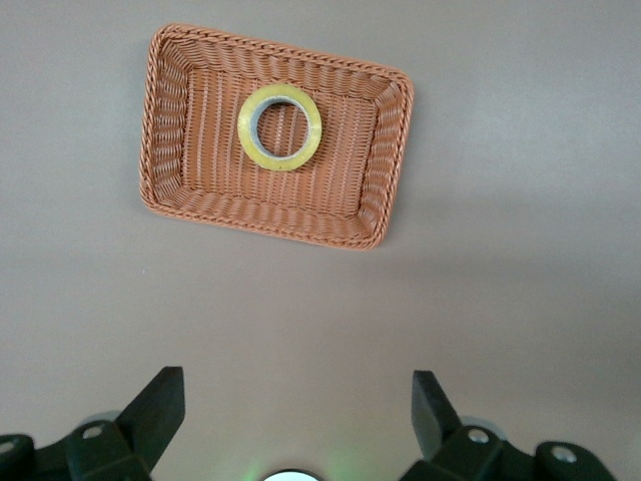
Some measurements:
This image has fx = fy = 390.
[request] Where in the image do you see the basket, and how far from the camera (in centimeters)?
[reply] (x=271, y=214), 56.5 cm
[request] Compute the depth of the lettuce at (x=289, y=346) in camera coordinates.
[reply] I don't see any lettuce in this image.
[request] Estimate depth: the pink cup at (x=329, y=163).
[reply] I can't find the pink cup in this picture.
